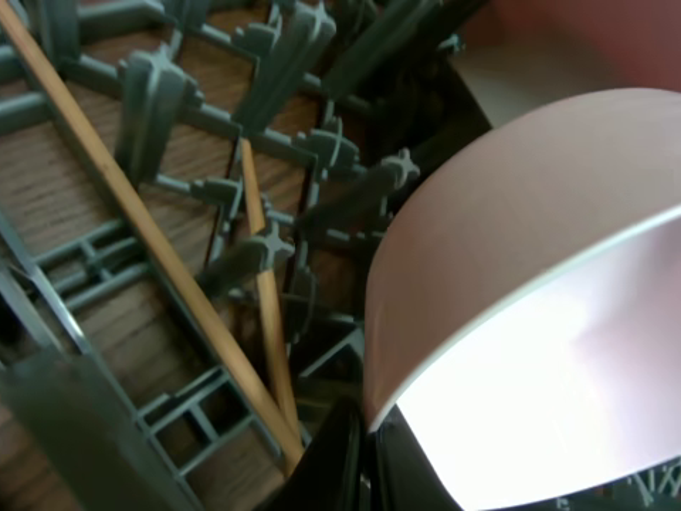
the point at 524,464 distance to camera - 0.133 m.
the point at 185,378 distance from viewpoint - 0.189 m.
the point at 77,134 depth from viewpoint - 0.158 m.
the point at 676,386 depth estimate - 0.128 m.
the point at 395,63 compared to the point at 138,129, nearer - The point at 138,129.
